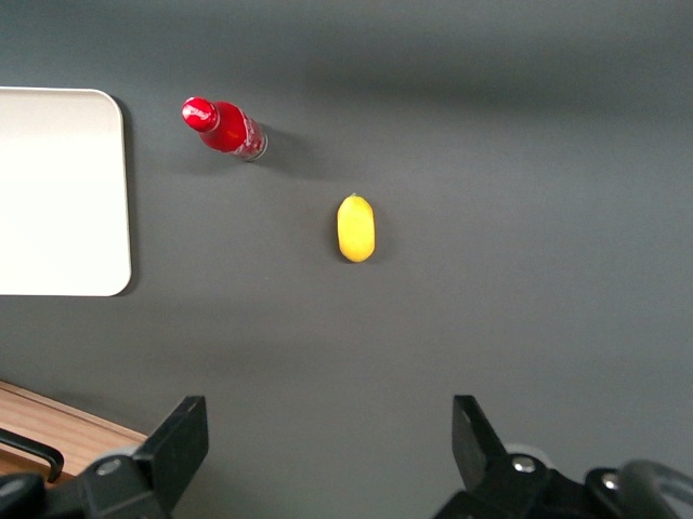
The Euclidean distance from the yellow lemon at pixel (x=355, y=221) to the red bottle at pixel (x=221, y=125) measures one hundred ninety-two millimetres.
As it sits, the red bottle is one hundred seventy-two millimetres tall.
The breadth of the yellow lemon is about forty-four millimetres.
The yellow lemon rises forty-five millimetres from the table.
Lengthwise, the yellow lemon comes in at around eighty-six millimetres.
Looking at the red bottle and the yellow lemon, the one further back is the yellow lemon.
